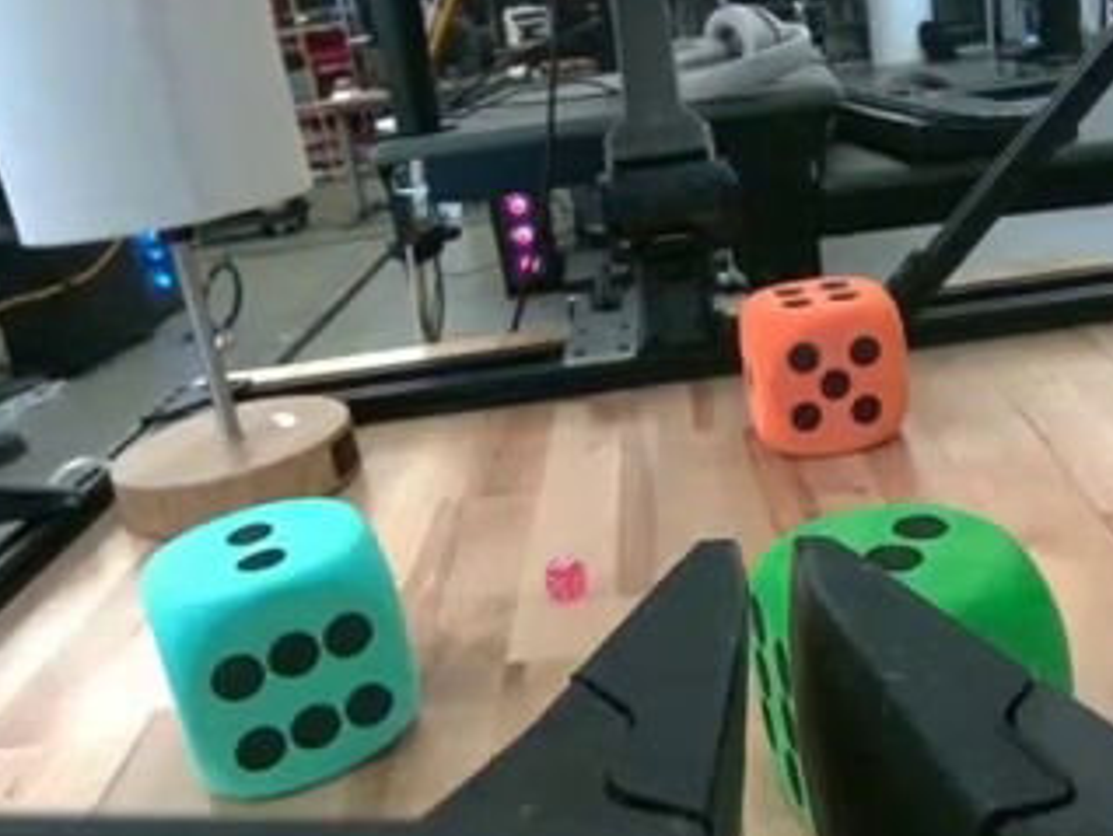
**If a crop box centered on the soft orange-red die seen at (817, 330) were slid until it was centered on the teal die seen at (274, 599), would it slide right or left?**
left

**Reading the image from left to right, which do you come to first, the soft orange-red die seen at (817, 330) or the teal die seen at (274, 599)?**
the teal die

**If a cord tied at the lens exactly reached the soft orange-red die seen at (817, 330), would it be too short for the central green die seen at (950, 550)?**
no

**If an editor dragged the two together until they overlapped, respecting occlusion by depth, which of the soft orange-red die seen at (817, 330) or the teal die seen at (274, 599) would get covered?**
the soft orange-red die

